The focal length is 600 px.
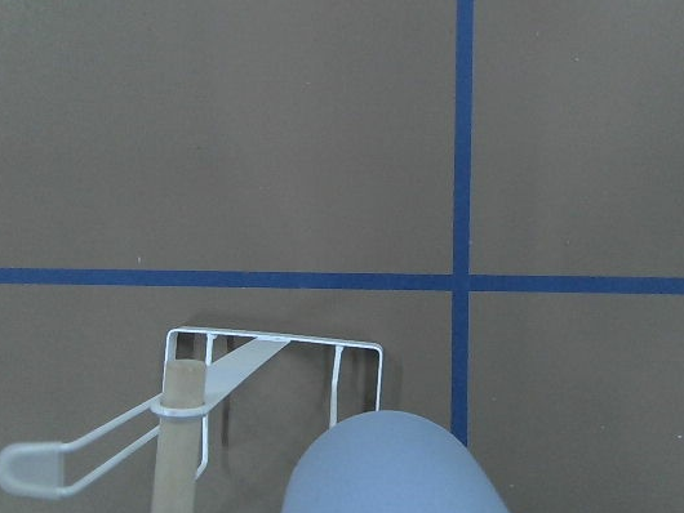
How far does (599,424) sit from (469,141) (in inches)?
7.37

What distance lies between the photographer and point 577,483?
0.353m

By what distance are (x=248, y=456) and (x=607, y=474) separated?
21.7 cm

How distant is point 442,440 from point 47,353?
301 mm

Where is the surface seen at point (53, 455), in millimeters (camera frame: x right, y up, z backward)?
(-104, -72, -218)

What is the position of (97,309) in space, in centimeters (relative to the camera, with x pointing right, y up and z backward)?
(-15.4, -3.4, -38.4)

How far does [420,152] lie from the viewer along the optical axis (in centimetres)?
36.4

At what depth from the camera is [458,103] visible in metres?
0.362

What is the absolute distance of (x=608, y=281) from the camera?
35.2cm

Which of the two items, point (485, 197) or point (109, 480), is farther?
point (109, 480)

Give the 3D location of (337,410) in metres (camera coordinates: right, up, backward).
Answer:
(-0.003, -0.095, -0.367)

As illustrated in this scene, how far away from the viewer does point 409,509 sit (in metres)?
0.142

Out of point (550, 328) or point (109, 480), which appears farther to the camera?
point (109, 480)

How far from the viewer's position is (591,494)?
35.2 centimetres

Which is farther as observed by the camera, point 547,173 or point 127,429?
point 127,429

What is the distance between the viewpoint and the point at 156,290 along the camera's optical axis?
38.0 cm

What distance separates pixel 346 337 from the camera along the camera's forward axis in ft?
1.206

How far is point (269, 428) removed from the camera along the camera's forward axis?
371 millimetres

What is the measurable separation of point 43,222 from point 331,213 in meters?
0.185

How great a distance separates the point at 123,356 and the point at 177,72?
0.182 metres

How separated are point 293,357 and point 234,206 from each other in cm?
10.1
